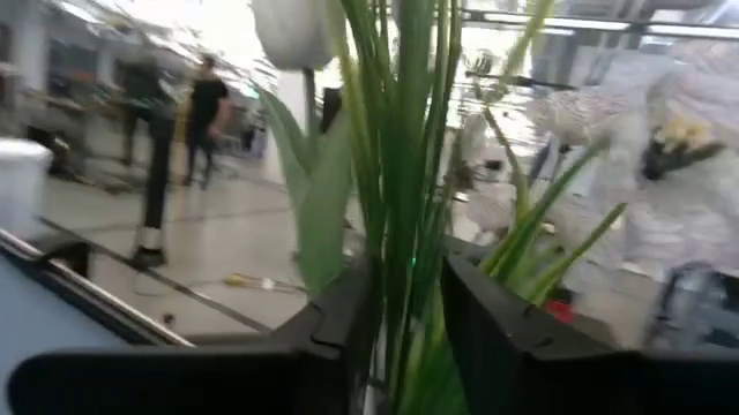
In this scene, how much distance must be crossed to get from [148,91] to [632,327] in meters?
5.008

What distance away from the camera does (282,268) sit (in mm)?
2894

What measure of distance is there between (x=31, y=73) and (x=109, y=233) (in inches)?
97.01

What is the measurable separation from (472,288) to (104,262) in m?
2.912

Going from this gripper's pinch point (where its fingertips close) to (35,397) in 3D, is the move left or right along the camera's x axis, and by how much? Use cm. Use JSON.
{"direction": "left", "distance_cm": 4.2}

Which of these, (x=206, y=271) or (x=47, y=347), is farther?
(x=206, y=271)

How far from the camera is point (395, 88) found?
106mm

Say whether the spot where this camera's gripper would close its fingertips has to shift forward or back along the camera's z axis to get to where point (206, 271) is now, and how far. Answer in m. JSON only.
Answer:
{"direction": "forward", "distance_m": 2.422}

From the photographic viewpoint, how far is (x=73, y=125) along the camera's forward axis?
3.948 m

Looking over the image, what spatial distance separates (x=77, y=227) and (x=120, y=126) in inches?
66.07

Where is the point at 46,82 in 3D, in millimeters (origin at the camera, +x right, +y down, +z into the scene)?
(-3469, -1347, 3878)

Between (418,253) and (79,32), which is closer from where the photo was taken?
(418,253)

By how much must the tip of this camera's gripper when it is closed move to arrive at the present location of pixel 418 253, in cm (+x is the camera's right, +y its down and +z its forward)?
(0.2, -0.6, 0.1)

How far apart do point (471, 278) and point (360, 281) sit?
1.01 inches

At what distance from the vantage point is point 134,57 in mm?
3856

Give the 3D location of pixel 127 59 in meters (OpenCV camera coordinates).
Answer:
(-2.600, -1.583, 3.859)

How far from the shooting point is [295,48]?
0.135 m

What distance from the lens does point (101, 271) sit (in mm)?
2252

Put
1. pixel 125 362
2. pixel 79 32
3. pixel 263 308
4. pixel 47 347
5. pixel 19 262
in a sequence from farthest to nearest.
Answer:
pixel 79 32 → pixel 263 308 → pixel 19 262 → pixel 47 347 → pixel 125 362

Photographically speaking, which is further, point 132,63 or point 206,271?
point 132,63

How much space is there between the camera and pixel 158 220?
2545 mm

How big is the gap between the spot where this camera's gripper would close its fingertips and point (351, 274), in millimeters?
27

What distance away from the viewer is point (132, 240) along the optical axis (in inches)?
110.50

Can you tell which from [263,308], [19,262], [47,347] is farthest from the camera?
[263,308]

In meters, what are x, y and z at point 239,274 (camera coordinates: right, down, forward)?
(-0.949, 0.459, 2.603)

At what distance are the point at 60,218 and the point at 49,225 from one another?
6.31 inches

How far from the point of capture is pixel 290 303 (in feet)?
7.831
